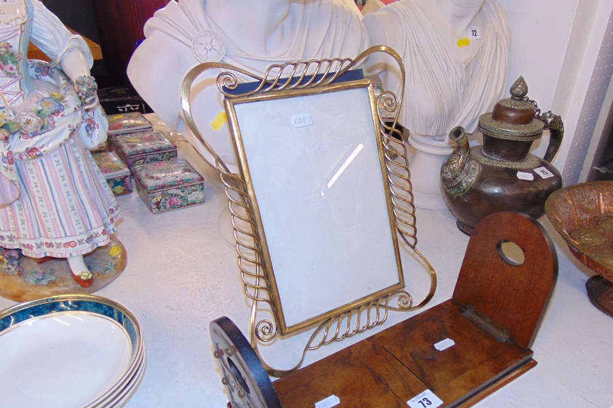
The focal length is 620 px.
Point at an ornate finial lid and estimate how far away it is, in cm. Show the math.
Location: (513, 116)
Edges: (491, 135), (530, 101)
Size in the image = √((530 - 491)² + (135 - 101)²) = 52 px
True size ≈ 5.9 cm
Distance = focal length × true size / size in the image = 620 × 5.9 / 52 = 70.3 cm
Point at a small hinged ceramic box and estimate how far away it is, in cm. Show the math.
Location: (169, 185)
Edges: (137, 181), (203, 189)
Size in the image = √((203 - 137)² + (189 - 181)²) = 66 px
True size ≈ 9.1 cm
Distance = focal length × true size / size in the image = 620 × 9.1 / 66 = 85.5 cm
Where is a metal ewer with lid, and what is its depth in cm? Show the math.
Location: (503, 163)
Edges: (458, 226), (539, 110)
Size in the image = √((539 - 458)² + (226 - 110)²) = 141 px
True size ≈ 16.5 cm
Distance = focal length × true size / size in the image = 620 × 16.5 / 141 = 72.6 cm
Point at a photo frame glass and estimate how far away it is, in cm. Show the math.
Location: (319, 198)
Edges: (299, 90), (340, 313)
Size in the image = √((340 - 299)² + (313 - 90)²) = 227 px
True size ≈ 20.4 cm
Distance = focal length × true size / size in the image = 620 × 20.4 / 227 = 55.7 cm
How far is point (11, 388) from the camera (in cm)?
53.9
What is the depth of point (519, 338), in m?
0.60
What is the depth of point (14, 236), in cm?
64.0
